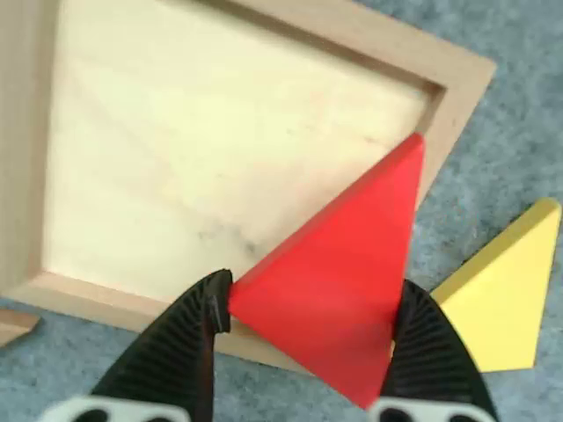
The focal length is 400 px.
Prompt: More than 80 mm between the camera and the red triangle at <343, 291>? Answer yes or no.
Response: Yes

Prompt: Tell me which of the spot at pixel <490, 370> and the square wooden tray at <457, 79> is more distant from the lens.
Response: The spot at pixel <490, 370>

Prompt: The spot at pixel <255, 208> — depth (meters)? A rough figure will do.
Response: 0.13 m

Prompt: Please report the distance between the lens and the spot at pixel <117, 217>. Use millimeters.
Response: 131 mm

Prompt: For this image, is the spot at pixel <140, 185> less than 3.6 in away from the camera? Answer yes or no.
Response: No

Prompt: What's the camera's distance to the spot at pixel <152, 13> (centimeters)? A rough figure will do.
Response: 10 cm

